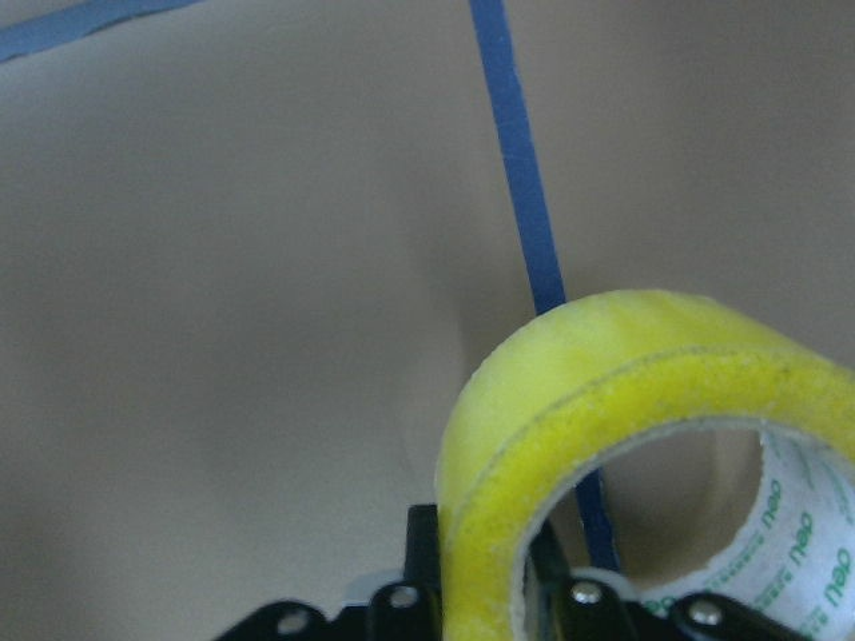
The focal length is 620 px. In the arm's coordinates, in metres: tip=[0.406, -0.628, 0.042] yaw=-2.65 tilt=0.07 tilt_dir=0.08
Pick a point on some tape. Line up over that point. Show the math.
Tape: at (619, 370)
Where the gripper would land: (475, 544)
Offset right in the picture ~ 0.028 m
Offset up in the picture ~ 0.051 m
Picture right, in the arm's axes = (cos(yaw), sin(yaw)) = (cos(-2.65), sin(-2.65)) = (-0.882, -0.472)
Picture up, in the arm's axes = (-sin(yaw), cos(yaw)) = (0.472, -0.882)
Move = offset right * picture right + offset up * picture up = 0.028 * (-0.882, -0.472) + 0.051 * (0.472, -0.882) = (-0.001, -0.058) m
Goal = tip + move = (0.406, -0.628) + (-0.001, -0.058) = (0.405, -0.686) m
Distance to move = sqrt((-0.001)**2 + (-0.058)**2) = 0.058 m
Lined up before the move (within 0.02 m)? 0.058 >= 0.02, so no
